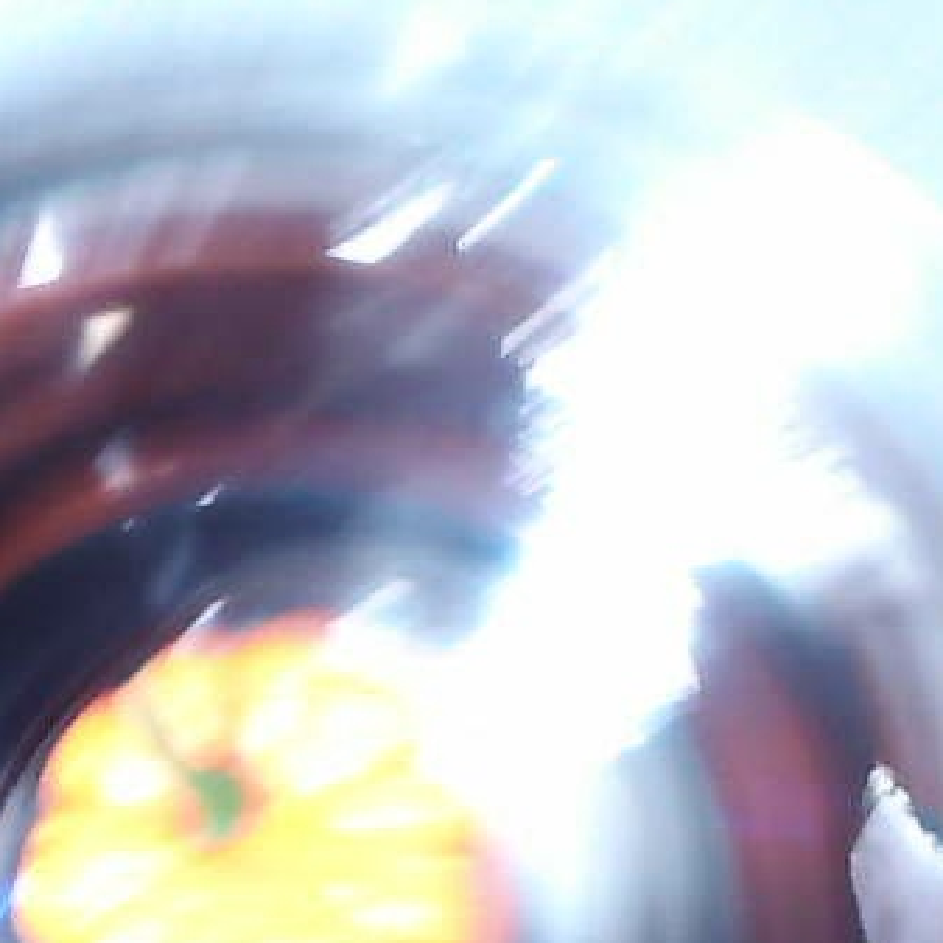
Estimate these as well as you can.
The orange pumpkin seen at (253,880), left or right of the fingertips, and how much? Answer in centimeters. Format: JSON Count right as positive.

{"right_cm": -2.5}

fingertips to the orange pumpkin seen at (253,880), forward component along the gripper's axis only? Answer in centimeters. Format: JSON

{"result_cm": 4.4}

